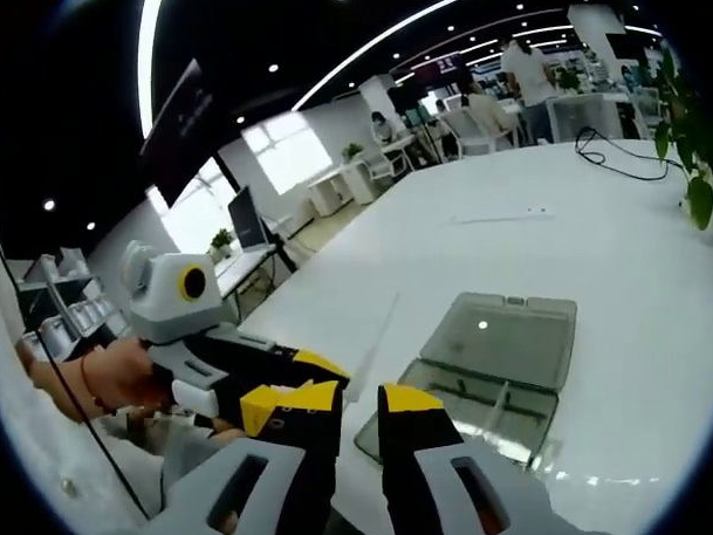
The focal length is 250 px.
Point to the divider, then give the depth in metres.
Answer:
(377, 340), 0.376 metres

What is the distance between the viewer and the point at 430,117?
3000mm

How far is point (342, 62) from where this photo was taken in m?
3.55

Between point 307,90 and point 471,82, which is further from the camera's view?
point 307,90

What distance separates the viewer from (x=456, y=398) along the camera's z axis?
0.746 ft

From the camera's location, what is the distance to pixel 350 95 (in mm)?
5523

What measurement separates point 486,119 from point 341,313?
196.0 cm

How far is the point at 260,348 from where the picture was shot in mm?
178

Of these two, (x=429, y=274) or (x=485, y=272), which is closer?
(x=485, y=272)

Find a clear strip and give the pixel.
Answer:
[500, 410]

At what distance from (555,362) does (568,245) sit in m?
0.24

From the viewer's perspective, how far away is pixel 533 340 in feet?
0.68

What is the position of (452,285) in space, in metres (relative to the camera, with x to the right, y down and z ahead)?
(0.159, 0.029, 0.388)

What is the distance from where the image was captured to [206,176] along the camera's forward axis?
3.96m

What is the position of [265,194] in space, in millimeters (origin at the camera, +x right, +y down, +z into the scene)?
(-1871, -1493, 4690)

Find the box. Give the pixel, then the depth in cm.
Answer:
[512, 331], 23.3 cm

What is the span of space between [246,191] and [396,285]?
0.66m

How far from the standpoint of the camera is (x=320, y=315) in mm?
525

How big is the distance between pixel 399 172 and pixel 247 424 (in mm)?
3734

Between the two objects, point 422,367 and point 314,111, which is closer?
point 422,367
